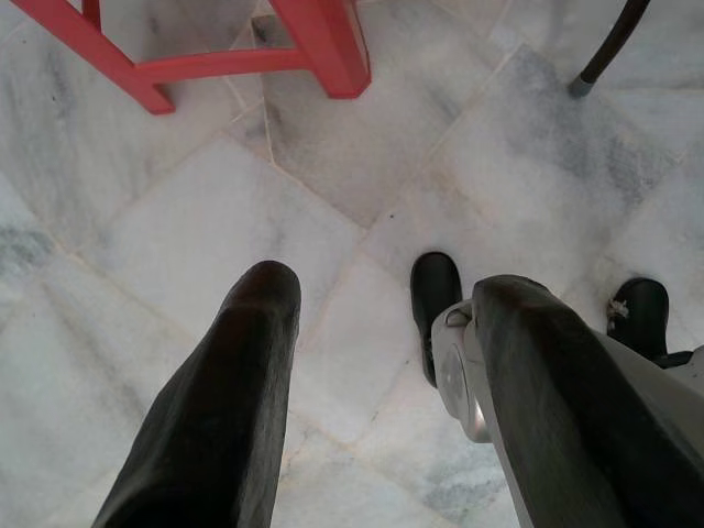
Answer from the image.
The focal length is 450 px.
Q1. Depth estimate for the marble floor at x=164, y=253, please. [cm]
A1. 67.6 cm.

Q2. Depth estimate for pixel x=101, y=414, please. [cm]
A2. 70.6 cm.

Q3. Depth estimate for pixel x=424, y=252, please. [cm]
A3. 64.2 cm.

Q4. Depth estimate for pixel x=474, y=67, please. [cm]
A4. 62.1 cm.

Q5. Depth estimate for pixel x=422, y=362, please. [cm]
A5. 64.8 cm.

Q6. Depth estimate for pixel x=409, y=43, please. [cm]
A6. 62.6 cm.

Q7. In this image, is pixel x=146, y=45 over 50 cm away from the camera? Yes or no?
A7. Yes.

